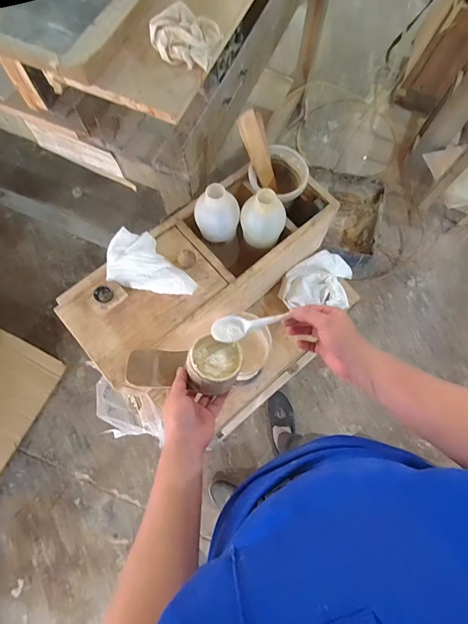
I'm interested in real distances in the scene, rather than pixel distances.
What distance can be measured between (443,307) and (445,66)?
0.983m

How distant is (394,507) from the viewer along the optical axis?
24.6 centimetres

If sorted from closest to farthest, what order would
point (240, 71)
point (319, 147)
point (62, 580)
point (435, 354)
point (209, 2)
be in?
1. point (209, 2)
2. point (240, 71)
3. point (62, 580)
4. point (435, 354)
5. point (319, 147)

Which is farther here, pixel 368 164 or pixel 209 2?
pixel 368 164

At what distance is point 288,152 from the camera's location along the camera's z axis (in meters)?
0.665

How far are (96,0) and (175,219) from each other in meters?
0.355

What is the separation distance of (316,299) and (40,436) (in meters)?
1.079

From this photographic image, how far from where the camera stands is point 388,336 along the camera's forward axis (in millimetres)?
1350

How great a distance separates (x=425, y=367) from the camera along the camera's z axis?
52.60 inches

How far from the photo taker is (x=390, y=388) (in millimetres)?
400

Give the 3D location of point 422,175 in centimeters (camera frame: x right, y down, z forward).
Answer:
(84.5, -61.1, 151.1)

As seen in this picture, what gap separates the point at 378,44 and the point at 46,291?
207.0 centimetres

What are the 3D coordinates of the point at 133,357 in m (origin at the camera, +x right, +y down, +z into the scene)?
(-0.151, 0.067, 0.539)

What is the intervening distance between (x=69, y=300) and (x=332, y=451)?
48.3cm

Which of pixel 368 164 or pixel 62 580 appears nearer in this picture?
pixel 62 580

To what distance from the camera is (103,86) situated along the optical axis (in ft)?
1.755

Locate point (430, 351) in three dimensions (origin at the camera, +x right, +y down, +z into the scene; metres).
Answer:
(0.775, 0.151, 1.355)

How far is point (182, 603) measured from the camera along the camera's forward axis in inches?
8.39

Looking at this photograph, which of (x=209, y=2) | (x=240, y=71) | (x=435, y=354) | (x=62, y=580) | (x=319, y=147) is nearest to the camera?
(x=209, y=2)

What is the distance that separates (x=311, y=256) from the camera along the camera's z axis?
0.817 m

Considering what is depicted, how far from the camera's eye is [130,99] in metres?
0.537

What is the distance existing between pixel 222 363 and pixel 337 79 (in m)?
1.690

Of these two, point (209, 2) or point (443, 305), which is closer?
point (209, 2)
